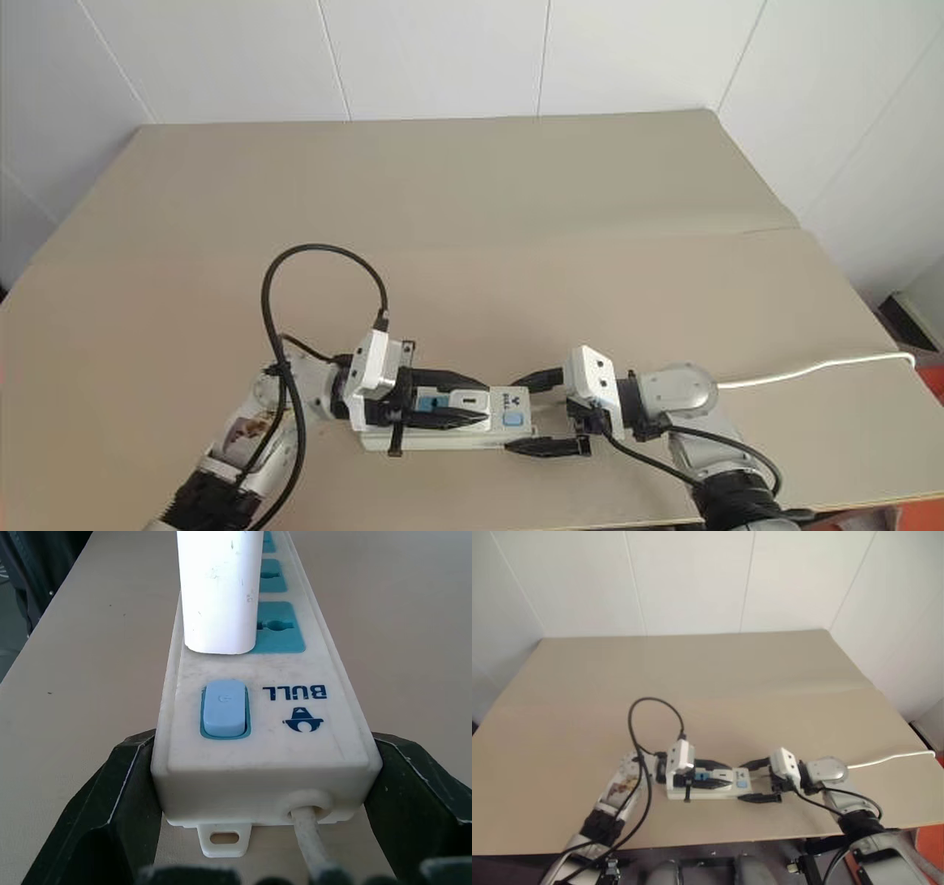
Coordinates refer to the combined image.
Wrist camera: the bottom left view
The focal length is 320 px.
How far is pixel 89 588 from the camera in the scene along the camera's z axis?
0.683ft

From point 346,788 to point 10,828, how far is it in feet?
0.34

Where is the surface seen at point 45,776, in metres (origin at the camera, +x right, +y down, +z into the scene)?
(-0.069, 0.025, 0.115)

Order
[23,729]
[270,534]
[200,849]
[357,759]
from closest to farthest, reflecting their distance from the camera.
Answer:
[357,759] → [200,849] → [23,729] → [270,534]

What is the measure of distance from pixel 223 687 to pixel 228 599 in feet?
0.08

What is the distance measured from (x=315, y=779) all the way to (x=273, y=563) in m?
0.11

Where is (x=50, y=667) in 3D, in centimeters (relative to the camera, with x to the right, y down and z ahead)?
(-9.1, -1.9, 15.5)

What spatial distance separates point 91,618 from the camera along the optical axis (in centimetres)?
18.4

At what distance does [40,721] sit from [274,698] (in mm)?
102

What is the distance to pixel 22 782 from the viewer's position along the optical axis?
113 mm

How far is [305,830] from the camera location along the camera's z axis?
7.9 cm

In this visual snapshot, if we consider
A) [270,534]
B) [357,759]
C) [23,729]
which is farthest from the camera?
[270,534]

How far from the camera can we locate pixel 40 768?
0.12m

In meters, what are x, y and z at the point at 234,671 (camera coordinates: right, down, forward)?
(-0.001, -0.011, 0.094)

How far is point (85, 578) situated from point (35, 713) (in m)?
0.12

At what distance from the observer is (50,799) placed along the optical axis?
0.11 metres

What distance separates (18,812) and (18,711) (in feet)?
0.16

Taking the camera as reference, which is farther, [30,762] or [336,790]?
[30,762]

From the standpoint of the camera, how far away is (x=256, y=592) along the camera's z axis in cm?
9.1

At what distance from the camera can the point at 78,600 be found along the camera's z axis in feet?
0.65

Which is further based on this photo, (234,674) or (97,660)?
(97,660)

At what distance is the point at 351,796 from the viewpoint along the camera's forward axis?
8.0 centimetres

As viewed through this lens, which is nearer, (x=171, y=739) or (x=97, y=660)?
(x=171, y=739)
